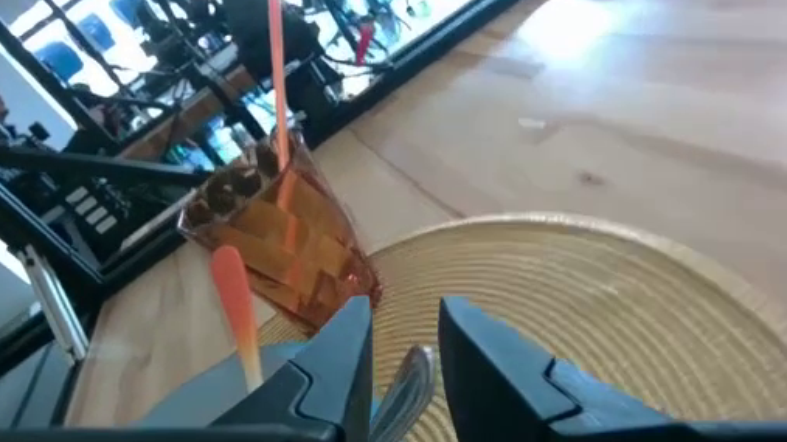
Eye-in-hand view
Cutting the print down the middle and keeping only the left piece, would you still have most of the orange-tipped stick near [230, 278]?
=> Yes
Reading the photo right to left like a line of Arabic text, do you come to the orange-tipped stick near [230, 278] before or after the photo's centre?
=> After
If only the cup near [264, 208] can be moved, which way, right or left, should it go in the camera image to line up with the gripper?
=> Right
